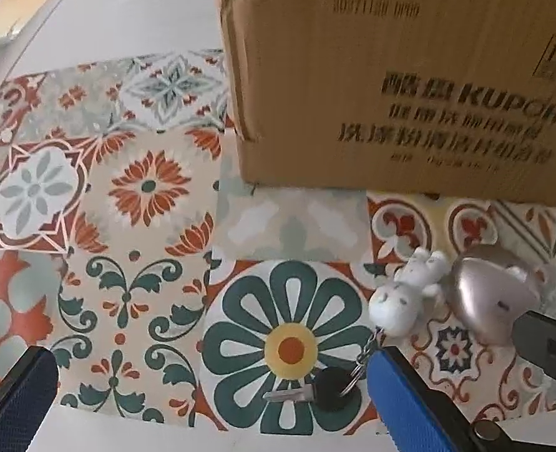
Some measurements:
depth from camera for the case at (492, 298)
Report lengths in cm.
17.5 centimetres, roughly.
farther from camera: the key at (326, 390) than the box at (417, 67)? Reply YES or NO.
YES
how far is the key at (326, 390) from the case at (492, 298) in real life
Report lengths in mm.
About 98 millimetres.
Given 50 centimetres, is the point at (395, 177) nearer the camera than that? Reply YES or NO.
YES
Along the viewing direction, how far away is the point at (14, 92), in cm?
The depth is 29.7 centimetres.
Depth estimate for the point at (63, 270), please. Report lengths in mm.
It's about 207 millimetres away.
